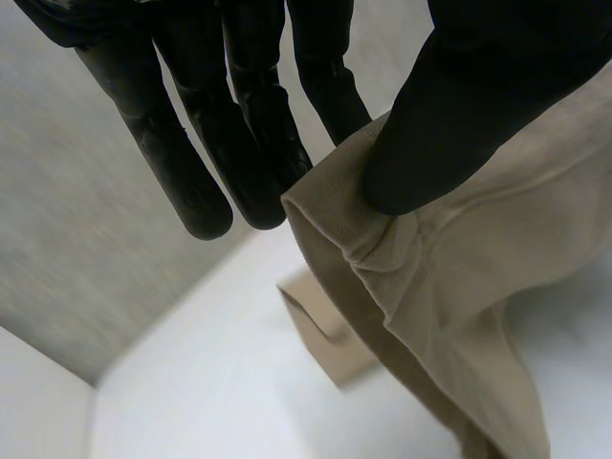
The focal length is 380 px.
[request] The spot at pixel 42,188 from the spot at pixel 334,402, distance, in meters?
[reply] 0.629 m
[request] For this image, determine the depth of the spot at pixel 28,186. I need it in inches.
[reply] 26.0 in
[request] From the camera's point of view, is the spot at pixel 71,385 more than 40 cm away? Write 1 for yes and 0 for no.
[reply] 1
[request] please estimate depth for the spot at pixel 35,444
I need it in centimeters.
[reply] 55.4 cm
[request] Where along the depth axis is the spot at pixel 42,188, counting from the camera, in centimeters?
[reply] 67.1 cm
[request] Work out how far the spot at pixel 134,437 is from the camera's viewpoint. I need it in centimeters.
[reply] 55.4 cm
